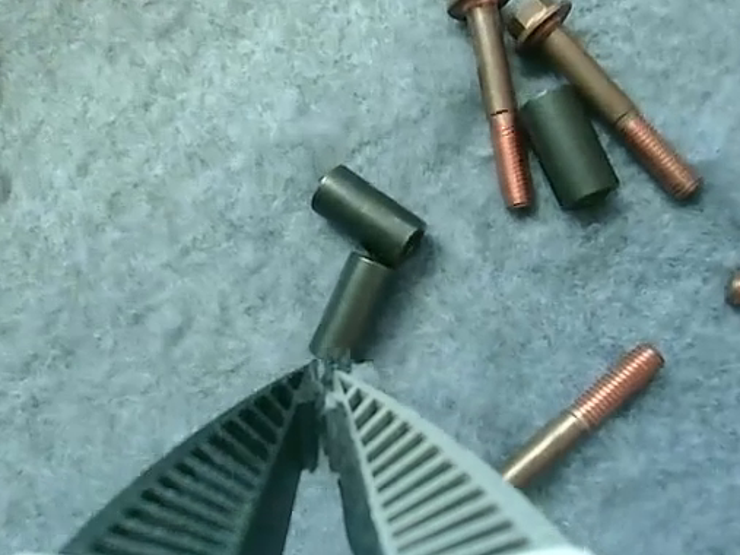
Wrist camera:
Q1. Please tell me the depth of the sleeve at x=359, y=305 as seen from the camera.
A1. Roughly 20.1 centimetres.

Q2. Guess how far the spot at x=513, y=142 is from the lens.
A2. Roughly 20.3 centimetres.

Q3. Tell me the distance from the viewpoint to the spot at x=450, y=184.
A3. Roughly 21.3 centimetres.

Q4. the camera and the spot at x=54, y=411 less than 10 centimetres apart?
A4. No.

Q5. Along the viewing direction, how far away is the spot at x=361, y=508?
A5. Roughly 9.8 centimetres.

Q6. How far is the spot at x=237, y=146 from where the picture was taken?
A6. Roughly 23.0 centimetres.

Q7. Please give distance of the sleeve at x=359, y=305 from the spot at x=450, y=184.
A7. Roughly 5.0 centimetres.

